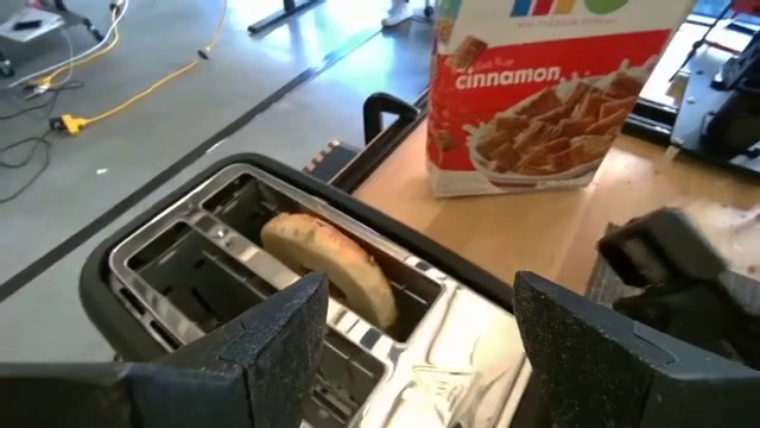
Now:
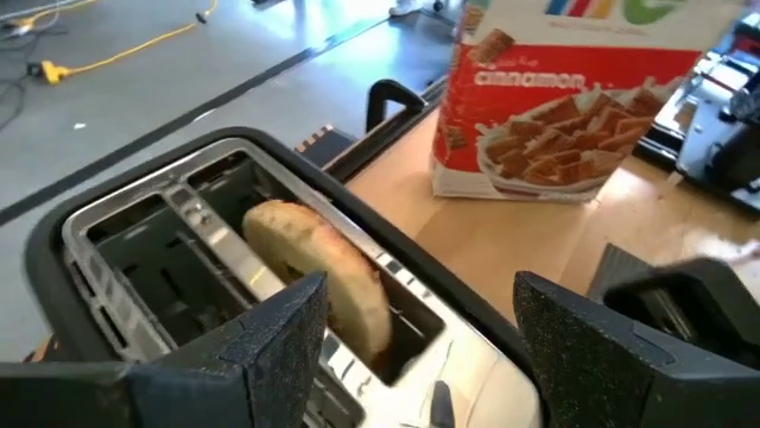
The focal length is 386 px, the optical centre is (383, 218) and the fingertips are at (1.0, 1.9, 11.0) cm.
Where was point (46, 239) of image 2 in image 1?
[96, 273]
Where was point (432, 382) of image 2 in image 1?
[435, 339]
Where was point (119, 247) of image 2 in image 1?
[156, 272]
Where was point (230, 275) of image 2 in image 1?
[258, 281]
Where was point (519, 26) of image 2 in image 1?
[488, 31]
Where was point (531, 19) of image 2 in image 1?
[499, 23]
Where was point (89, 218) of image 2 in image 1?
[128, 250]
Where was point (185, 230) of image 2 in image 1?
[212, 249]
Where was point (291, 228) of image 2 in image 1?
[298, 234]
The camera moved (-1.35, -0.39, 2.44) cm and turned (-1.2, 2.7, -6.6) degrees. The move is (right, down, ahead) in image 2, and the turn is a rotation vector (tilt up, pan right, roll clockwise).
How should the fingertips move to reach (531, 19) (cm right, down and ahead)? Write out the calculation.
In image 1: (499, 23)
Lens distortion: small
With the camera's turn undone = (499, 23) rotated by (1.2, -2.7, 6.6) degrees = (502, 29)
Disparity in x = 502 - 531 = -29 px
Pixels from centre = 502 - 383 = 119 px
Depth = (focal length * move right - pixels from centre * move ahead) / disparity = (386 * (-1.35) - 119 * 2.44) / (-29) = (-521.1 - 290.36) / (-29) = -811.46 / (-29) = 28.0 cm
Right of the camera: about 10.9 cm
Down from the camera: about -14.6 cm
From the fingertips = (right, down, depth) - fingertips = (10.9, -14.6, 28.0) - (1.0, 1.9, 11.0) = (9.9, -16.5, 17.0) cm
Between the fingers? no
